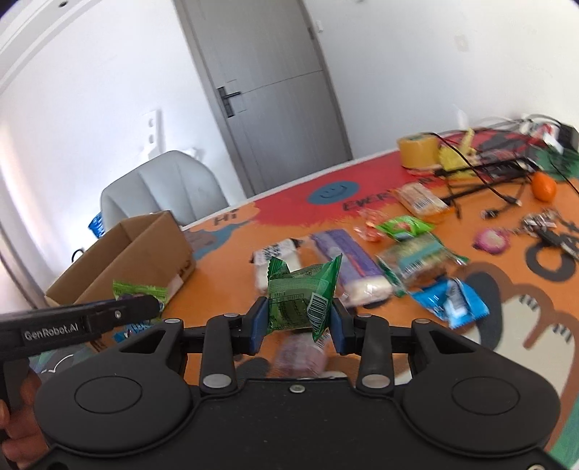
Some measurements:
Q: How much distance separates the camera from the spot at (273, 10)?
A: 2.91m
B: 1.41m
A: B
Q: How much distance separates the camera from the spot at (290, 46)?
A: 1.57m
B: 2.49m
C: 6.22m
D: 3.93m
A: A
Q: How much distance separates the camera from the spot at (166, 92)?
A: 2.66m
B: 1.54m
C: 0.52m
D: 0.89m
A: B
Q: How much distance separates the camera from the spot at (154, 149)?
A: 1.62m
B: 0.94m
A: A
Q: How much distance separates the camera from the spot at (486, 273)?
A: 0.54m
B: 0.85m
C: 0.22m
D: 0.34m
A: C
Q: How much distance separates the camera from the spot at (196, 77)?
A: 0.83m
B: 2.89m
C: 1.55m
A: C
